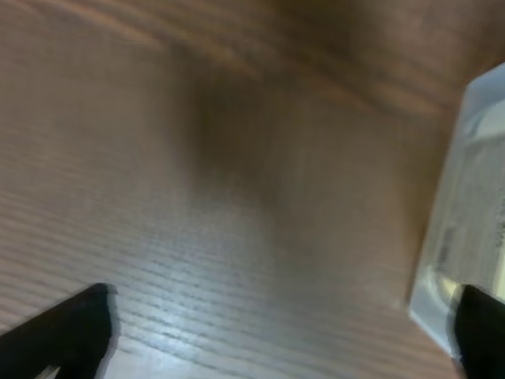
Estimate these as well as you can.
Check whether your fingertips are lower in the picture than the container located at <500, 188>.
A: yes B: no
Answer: A
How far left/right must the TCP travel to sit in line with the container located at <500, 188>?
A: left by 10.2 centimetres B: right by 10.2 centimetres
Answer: B
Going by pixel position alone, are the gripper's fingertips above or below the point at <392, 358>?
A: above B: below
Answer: A
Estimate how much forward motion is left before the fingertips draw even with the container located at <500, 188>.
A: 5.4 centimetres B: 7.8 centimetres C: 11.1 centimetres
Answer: B
